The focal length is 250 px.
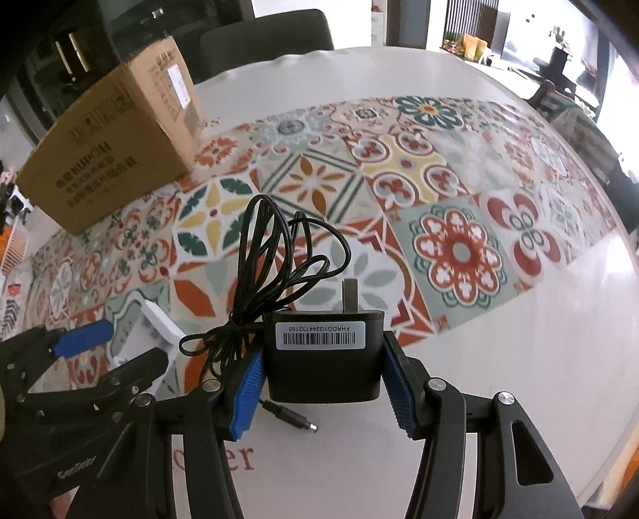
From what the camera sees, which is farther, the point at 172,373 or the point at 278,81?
the point at 278,81

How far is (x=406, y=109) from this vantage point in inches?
9.83

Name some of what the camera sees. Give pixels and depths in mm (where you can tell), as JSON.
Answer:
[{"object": "battery charger", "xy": [324, 373], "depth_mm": 99}, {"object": "cardboard box", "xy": [112, 139]}]

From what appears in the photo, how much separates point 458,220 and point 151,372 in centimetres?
24.3

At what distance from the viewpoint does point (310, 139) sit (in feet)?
0.751

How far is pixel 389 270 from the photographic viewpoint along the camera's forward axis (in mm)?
166

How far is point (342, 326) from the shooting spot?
98 mm

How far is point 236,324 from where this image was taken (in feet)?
0.378

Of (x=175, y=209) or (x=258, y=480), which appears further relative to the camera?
(x=175, y=209)

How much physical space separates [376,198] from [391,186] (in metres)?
0.020

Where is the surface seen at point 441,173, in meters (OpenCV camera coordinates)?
(0.112, -0.096, 0.200)

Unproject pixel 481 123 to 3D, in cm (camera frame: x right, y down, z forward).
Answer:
(22.1, -21.1, 24.0)

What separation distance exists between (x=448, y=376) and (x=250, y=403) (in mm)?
122

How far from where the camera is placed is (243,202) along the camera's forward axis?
0.200 m

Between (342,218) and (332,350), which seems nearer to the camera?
(332,350)

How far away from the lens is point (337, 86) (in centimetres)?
28.4

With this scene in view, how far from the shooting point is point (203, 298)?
0.551 feet

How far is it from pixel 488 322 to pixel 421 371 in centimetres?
10.2
